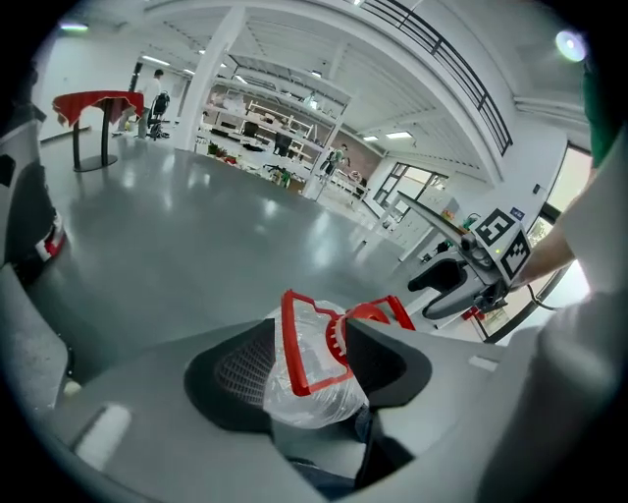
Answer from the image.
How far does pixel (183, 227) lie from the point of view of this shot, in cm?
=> 72.4 cm
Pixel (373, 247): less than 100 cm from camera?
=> no
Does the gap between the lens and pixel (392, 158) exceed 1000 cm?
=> no
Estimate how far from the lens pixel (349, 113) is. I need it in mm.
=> 3949 mm
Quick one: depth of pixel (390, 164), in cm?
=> 602.4 cm
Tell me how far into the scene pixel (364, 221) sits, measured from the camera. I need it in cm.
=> 423.8 cm
